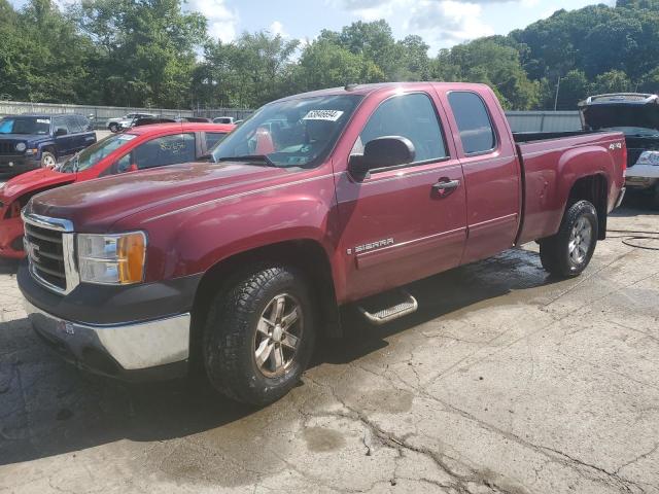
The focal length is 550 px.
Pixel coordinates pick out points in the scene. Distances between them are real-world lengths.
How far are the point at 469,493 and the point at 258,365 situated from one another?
1.33m

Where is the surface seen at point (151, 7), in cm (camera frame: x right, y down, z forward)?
(-2124, -2863, 6619)

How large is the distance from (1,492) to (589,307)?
15.3 feet

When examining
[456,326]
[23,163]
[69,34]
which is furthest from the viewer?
[69,34]

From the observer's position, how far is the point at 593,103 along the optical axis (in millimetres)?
10641

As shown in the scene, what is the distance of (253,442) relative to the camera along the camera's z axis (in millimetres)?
3041

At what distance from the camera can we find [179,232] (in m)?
2.86

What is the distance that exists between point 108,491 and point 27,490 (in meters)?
0.39

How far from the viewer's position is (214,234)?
2.93m

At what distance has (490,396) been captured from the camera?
3.47m

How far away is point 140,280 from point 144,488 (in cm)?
101

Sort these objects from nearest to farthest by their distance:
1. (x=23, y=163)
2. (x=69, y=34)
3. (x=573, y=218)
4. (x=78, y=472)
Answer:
(x=78, y=472) → (x=573, y=218) → (x=23, y=163) → (x=69, y=34)

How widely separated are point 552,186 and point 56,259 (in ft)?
13.9

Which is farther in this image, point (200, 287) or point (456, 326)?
point (456, 326)

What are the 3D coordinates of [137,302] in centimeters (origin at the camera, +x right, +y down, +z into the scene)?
(-96, 28, 278)

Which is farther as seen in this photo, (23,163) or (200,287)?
(23,163)

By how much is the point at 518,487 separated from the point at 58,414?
8.65ft

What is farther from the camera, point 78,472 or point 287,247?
point 287,247

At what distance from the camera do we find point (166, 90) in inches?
2532

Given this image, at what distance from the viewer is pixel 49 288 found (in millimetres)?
3164

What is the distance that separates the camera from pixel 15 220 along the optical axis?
625 centimetres

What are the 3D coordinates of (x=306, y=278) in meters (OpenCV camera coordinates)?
(-0.15, 0.20, 3.51)

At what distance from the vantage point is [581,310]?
4.99 metres
